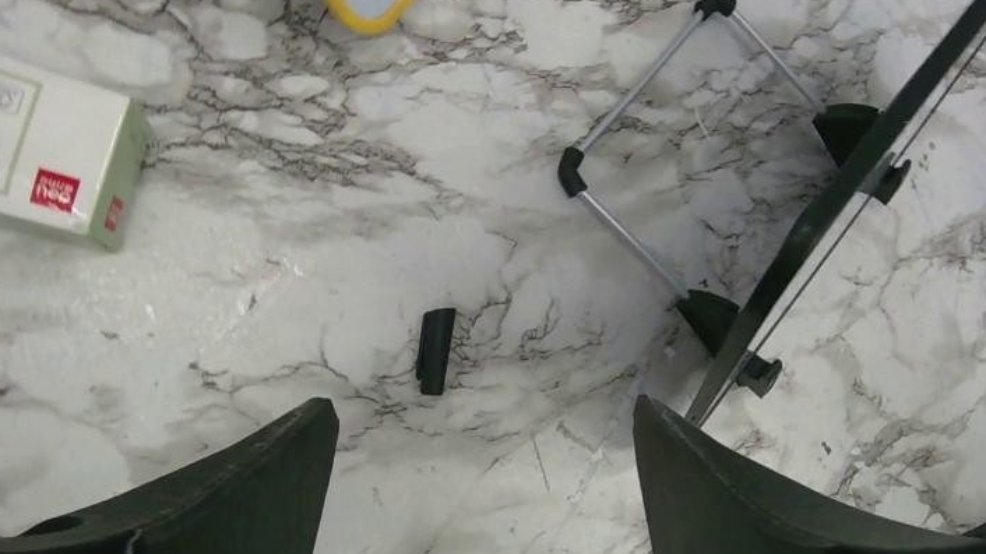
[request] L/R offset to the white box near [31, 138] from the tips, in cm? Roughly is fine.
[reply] 16 centimeters left
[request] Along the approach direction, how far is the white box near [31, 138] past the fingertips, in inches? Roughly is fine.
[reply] about 4 inches
